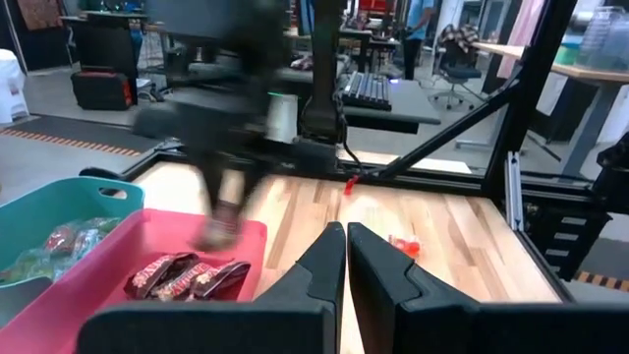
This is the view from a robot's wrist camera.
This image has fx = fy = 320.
### need distance the point at [44, 64] to the point at [487, 169]
Report lengths in m. Just the number.
6.13

### What's the depth to the point at [44, 64], in m? Just the number.
4.63

### In this picture, how far from the camera is the point at [441, 65], in m? Just the number.
4.14

### Say the depth of the point at [487, 169]. Report lengths in m. Just the number.
0.66

### Between the point at [445, 63] and the point at [534, 100], which is at greater depth?
point at [445, 63]

